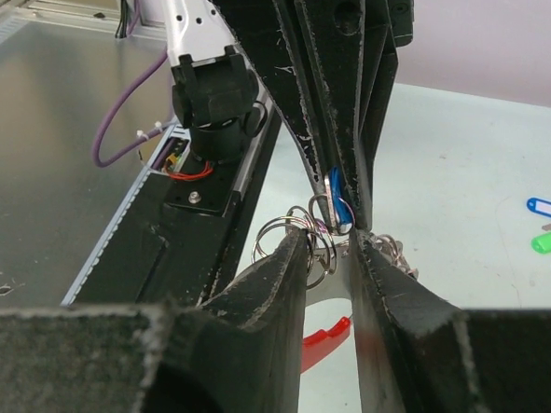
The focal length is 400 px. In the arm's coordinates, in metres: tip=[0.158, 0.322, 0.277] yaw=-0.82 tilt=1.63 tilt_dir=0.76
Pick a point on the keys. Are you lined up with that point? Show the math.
Keys: pixel (337, 200)
Where the gripper would land if it went straight down: (328, 236)
Error right in the picture ≈ 0.001 m
Error up in the picture ≈ 0.004 m
Picture right, in the arm's axes = (cos(yaw), sin(yaw)) = (cos(-0.82), sin(-0.82)) = (0.682, -0.731)
Picture up, in the arm's axes = (-sin(yaw), cos(yaw)) = (0.731, 0.682)
Move = error right × picture right + error up × picture up = 0.001 × (0.682, -0.731) + 0.004 × (0.731, 0.682) = (0.004, 0.002) m
Goal = tip + move = (0.158, 0.322) + (0.004, 0.002) = (0.162, 0.324) m
Length of the move = √(0.004² + 0.002²) = 0.004 m
Lined up (within 0.02 m)? 0.004 < 0.02, so yes
